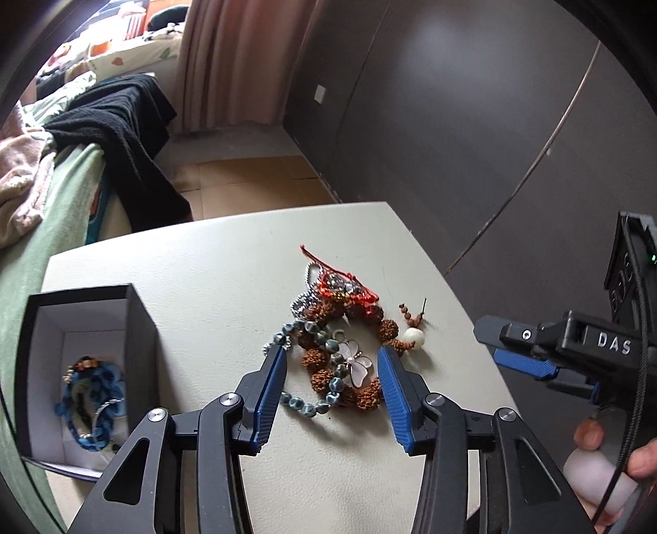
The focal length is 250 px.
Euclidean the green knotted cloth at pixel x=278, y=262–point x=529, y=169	no green knotted cloth in this image
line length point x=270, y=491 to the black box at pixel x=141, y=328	0.130 meters
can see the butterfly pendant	yes
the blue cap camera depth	blue cap not visible
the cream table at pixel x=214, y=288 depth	0.191 meters
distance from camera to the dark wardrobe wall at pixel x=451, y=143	0.518 meters
